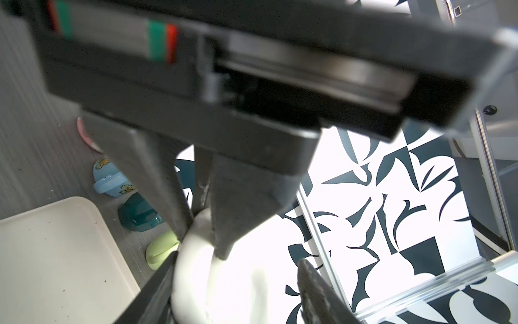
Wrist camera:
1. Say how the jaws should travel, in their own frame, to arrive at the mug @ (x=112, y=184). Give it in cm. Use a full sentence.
The fingertips will meet the mug @ (x=112, y=184) after a gripper-frame move of 22.3 cm to the left, 7.8 cm down and 19.9 cm forward.
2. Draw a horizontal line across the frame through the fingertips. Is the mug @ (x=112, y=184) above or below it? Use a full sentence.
In the frame, the mug @ (x=112, y=184) is above the fingertips.
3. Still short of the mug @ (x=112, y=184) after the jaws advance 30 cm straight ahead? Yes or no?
No.
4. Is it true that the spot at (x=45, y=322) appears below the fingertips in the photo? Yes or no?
Yes.
